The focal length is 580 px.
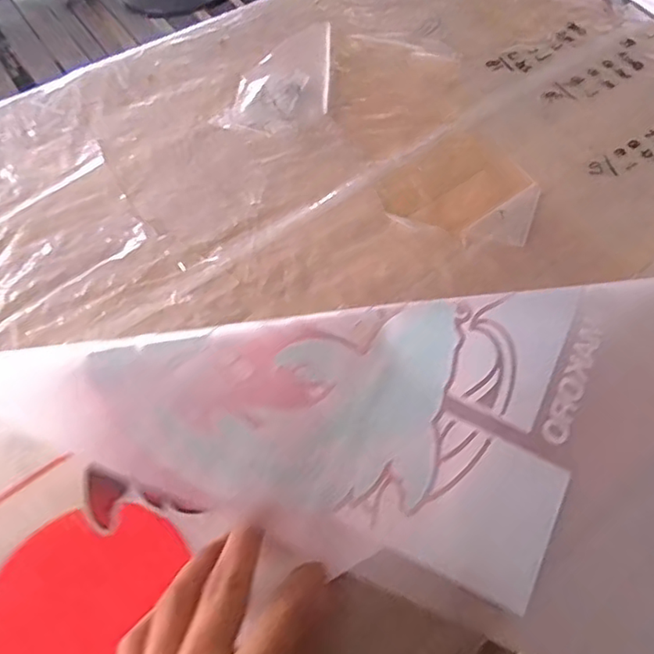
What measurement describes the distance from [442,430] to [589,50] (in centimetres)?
40.4

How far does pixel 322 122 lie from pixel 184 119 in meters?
0.118

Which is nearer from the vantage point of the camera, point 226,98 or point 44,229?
point 44,229

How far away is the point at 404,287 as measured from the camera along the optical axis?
392 millimetres

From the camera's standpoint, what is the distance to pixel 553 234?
39.8cm

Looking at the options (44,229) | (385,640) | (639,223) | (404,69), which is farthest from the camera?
(404,69)

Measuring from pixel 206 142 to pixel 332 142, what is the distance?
105 millimetres

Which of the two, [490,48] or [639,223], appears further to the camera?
[490,48]

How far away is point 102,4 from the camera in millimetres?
2070

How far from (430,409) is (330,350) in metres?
0.066

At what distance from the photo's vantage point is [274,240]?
42.7 centimetres

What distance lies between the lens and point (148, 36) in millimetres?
1981

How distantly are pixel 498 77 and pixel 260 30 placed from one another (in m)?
0.237

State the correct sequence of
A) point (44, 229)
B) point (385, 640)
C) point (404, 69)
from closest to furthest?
point (385, 640)
point (44, 229)
point (404, 69)

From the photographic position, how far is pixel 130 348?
33.9 cm

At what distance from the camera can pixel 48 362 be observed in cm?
34.1

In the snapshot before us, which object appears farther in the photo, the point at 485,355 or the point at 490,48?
the point at 490,48

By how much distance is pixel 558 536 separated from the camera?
0.304 metres

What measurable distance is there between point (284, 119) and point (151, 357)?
25.4cm

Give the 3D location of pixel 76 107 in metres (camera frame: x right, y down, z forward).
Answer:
(-0.212, -0.193, 0.528)

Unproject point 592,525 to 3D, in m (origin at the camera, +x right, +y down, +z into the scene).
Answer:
(0.144, 0.106, 0.301)

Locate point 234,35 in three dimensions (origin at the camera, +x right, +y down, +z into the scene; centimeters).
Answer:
(-8.7, -28.4, 55.8)

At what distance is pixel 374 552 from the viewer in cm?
30.1
